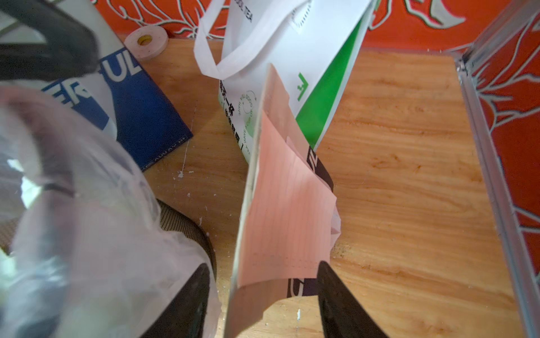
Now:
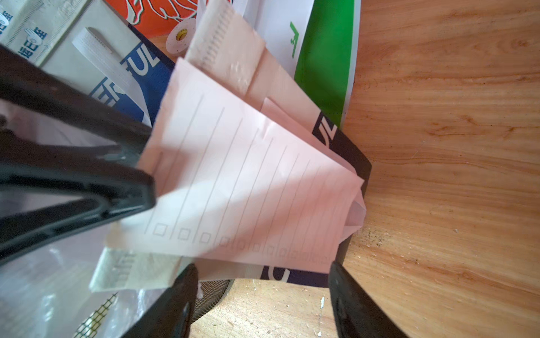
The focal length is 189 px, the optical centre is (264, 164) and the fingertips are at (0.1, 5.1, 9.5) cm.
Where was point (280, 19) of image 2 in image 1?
[289, 67]
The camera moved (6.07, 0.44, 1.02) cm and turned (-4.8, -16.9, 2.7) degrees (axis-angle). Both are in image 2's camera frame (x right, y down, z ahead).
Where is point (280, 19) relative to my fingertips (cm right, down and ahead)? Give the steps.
Same point in image 1: (289, 67)
Lens distortion: small
Corrected for the turn = (289, 67) rotated by (4.8, 16.9, -2.7) degrees = (347, 34)
Disparity in x = 347 - 280 = 67 px
Pixels from centre = 347 - 264 = 83 px
Depth = (focal length * move right - pixels from centre * move ahead) / disparity = (189 * 6.07 - 83 * 1.02) / 67 = (1147.23 - 84.66) / 67 = 1062.57 / 67 = 15.9 cm
Right of the camera ≈ 1.4 cm
Down from the camera ≈ -11.4 cm
Offset = (right, down, depth) - fingertips = (1.4, -11.4, 15.9) - (0.1, 5.1, 9.5) = (1.3, -16.5, 6.4) cm
Between the fingers? no
